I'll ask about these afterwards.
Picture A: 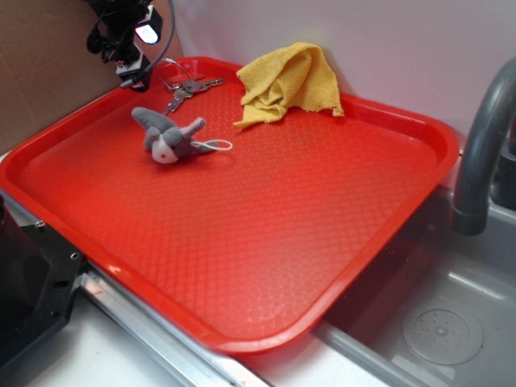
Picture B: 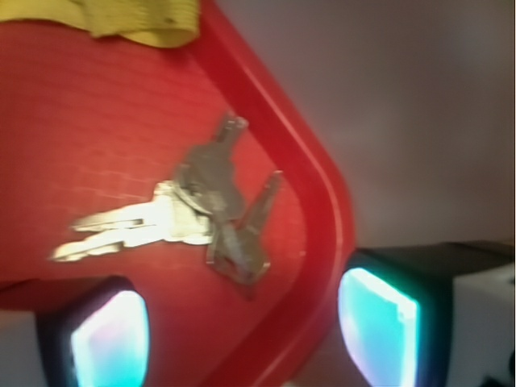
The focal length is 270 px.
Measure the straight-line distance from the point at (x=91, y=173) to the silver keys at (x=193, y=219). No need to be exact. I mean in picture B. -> 4 centimeters
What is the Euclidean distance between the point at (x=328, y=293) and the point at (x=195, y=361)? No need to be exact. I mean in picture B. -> 6 centimeters
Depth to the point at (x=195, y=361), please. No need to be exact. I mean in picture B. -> 10 centimeters
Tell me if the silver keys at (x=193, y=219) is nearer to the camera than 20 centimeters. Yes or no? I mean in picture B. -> yes
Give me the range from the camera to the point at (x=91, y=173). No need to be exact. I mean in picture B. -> 10 centimeters
